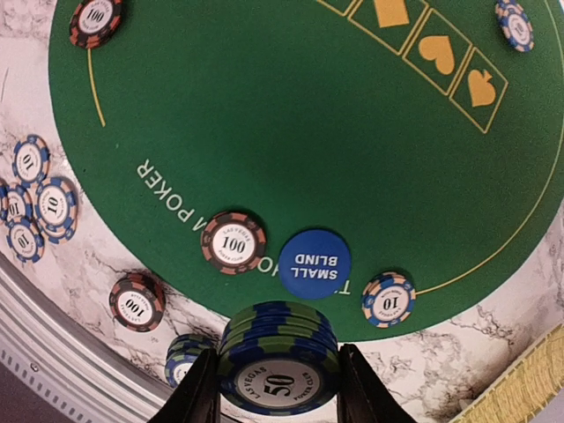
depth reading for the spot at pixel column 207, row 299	199 millimetres
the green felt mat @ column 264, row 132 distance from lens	181 millimetres
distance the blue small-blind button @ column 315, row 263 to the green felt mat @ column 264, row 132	89 millimetres
